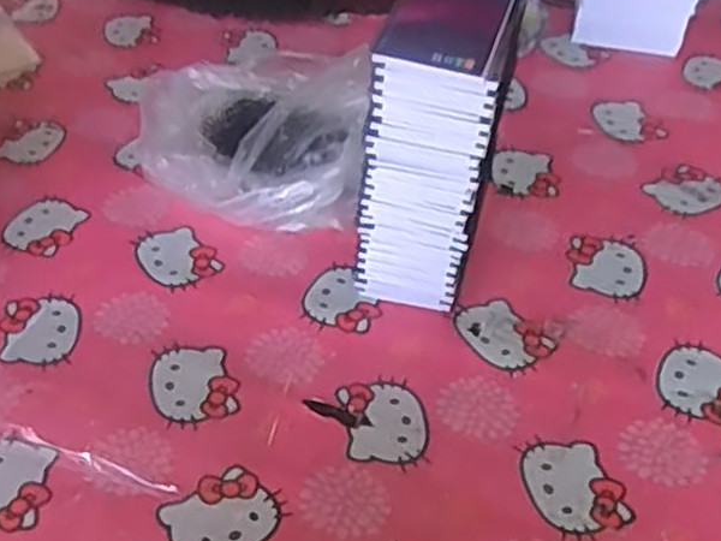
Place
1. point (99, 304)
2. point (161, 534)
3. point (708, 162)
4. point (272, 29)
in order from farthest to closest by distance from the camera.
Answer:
point (272, 29) → point (708, 162) → point (99, 304) → point (161, 534)

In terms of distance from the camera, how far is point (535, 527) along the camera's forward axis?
63.8 centimetres

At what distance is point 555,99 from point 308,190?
39.6 cm

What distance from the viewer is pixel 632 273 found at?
84.3 cm

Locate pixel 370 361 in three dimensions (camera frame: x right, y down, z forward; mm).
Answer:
(9, 80, 747)

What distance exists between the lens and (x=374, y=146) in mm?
674

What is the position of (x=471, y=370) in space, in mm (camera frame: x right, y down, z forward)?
(96, 88, 744)

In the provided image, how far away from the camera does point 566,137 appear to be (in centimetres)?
101.0

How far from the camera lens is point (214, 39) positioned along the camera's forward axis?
1.177m

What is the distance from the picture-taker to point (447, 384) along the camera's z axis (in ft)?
2.403

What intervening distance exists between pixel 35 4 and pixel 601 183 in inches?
32.38

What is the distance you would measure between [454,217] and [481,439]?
0.598 feet

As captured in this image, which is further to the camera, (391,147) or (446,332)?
(446,332)

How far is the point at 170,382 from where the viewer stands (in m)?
0.719

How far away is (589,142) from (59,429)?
66.4cm

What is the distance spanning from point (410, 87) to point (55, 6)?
77.6 centimetres

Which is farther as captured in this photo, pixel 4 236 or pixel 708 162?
pixel 708 162

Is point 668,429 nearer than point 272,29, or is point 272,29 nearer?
point 668,429

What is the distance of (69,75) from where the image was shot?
42.34 inches

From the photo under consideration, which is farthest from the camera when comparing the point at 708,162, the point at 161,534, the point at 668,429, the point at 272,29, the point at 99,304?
the point at 272,29

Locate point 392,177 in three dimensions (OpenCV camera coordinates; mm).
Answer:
(25, -75, 695)

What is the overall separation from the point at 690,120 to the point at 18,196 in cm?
77.7

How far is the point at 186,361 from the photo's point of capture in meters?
0.737
